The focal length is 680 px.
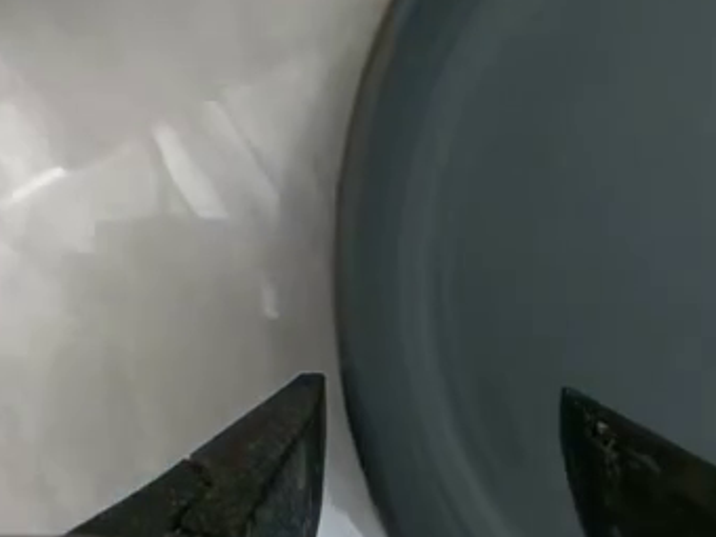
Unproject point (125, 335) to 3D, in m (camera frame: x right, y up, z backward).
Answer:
(-0.038, -0.011, -0.111)

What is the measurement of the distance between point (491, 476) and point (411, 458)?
0.017 meters

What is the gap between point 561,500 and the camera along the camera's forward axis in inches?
5.11

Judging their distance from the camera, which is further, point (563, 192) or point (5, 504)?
point (563, 192)

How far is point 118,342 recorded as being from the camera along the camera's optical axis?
0.111 meters

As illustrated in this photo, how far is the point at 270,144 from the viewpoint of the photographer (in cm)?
12.0

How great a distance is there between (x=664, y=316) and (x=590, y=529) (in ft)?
0.198

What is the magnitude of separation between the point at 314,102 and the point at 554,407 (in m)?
0.073

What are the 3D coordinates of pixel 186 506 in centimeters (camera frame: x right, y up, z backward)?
(-1.6, -2.3, -6.5)

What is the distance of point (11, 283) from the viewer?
0.350 ft

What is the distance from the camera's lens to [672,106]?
0.453 feet

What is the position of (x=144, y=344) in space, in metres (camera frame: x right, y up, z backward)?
(-0.035, -0.012, -0.112)

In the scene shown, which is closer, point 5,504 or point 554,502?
point 5,504

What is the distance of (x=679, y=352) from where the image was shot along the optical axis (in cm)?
13.9

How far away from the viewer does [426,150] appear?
12.4 cm

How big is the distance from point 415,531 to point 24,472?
2.61 inches

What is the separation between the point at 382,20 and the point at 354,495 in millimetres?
87

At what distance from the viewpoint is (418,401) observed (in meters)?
0.123

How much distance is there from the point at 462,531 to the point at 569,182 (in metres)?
0.069

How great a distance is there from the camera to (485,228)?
0.419 feet
